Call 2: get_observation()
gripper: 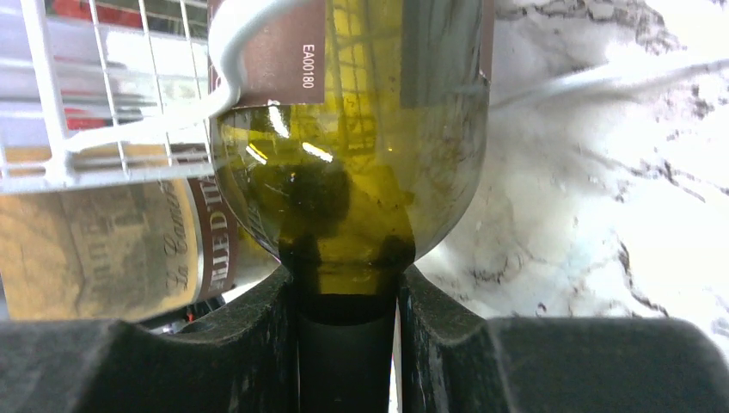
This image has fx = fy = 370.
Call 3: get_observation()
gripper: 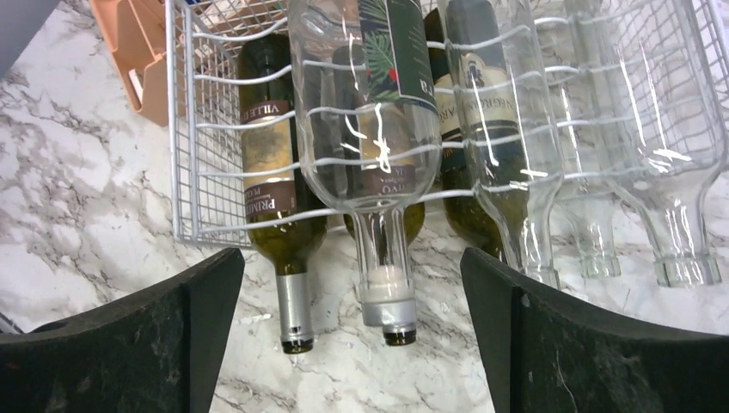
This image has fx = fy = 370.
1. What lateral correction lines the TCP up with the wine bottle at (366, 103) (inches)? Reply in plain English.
In the left-right direction, the wine bottle at (366, 103) is displaced from the claw by 0.2 inches to the right.
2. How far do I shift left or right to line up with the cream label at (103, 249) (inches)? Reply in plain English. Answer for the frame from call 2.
For the fingers to line up with the cream label at (103, 249), the hand should shift 3.2 inches to the left.
